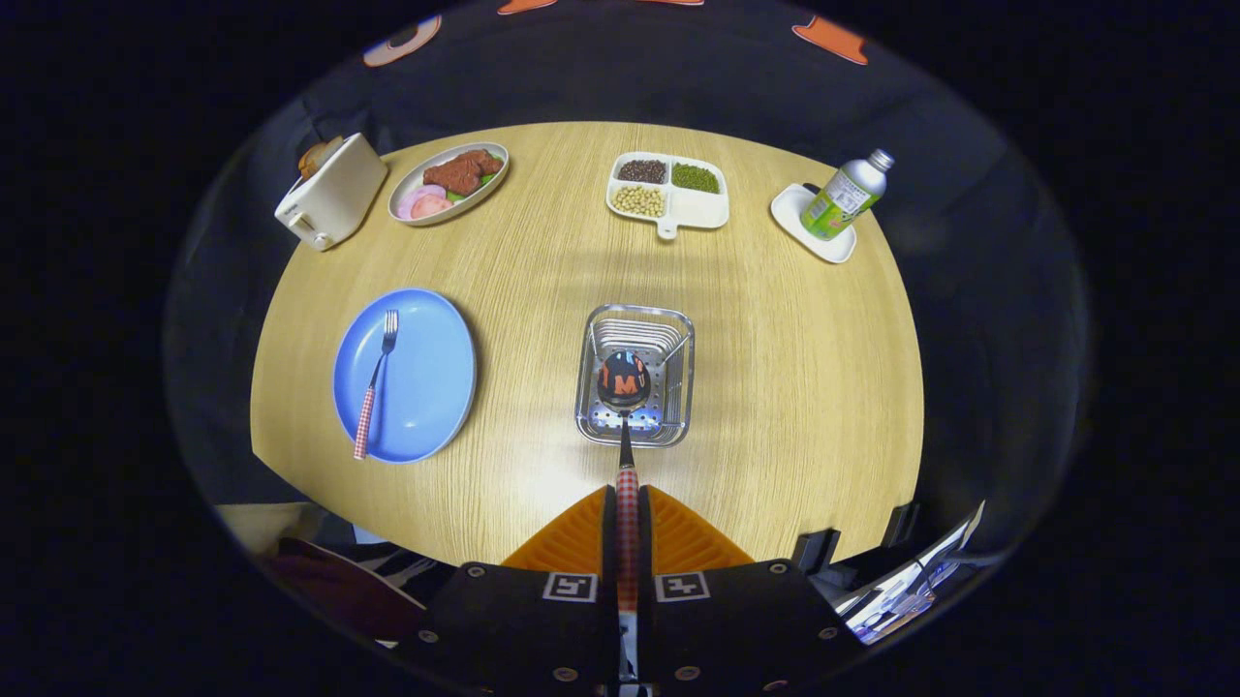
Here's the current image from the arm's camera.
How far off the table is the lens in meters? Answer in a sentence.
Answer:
The lens's height over the table is 0.298 meters.
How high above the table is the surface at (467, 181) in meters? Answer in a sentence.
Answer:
The surface at (467, 181) is 0.027 meters above the table.
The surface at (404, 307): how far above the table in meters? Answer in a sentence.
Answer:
Measured up from the table, the surface at (404, 307) is at 0.018 meters.
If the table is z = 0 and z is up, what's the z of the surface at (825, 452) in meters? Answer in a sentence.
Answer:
Relative to the table, the height of the surface at (825, 452) is 0.000 meters.
